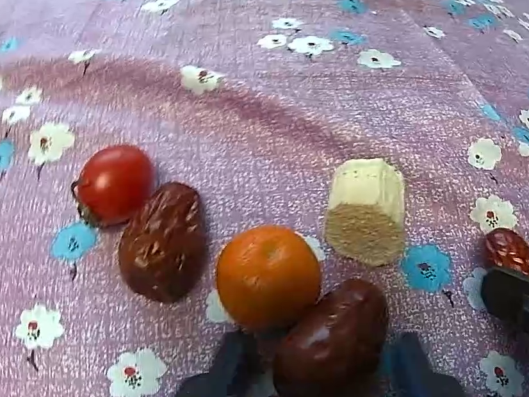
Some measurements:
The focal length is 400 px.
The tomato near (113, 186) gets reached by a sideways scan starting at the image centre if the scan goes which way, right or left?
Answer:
left
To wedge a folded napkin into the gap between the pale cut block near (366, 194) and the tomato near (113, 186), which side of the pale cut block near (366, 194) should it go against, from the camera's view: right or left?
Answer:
left
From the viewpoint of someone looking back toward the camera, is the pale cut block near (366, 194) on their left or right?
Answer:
left
